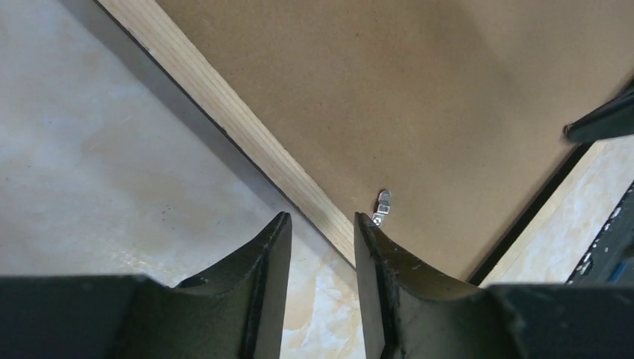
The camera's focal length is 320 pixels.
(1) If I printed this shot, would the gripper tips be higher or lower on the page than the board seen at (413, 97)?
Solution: lower
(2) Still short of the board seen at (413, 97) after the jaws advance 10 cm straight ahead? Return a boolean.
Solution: false
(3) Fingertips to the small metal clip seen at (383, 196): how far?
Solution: 4.9 cm
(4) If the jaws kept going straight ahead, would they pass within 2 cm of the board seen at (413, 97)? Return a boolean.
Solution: false
